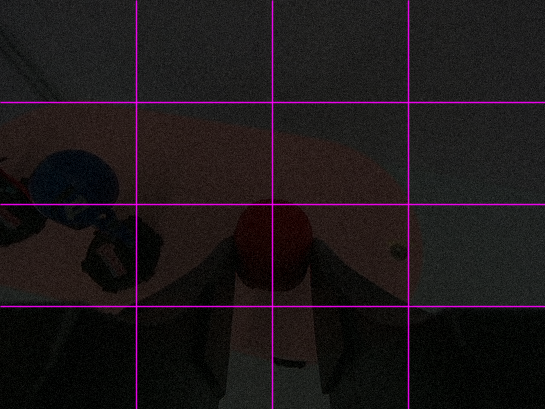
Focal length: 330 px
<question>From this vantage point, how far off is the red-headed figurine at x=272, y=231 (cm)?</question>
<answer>13.8</answer>
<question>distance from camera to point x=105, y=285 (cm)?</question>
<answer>23.8</answer>
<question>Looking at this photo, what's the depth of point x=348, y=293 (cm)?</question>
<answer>8.4</answer>
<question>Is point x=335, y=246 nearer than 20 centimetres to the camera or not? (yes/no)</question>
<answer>no</answer>
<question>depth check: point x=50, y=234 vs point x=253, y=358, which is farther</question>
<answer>point x=253, y=358</answer>
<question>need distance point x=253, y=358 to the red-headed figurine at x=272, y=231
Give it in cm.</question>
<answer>47.3</answer>
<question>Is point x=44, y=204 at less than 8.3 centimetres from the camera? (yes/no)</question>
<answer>no</answer>
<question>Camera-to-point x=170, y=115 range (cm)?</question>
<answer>31.2</answer>
